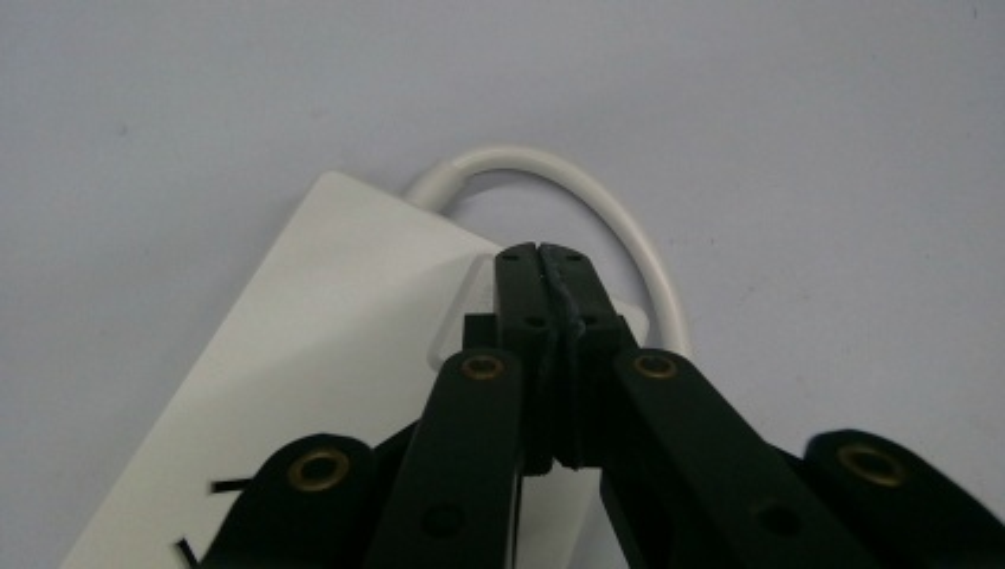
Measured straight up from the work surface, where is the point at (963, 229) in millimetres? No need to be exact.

0

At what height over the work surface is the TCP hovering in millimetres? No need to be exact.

29

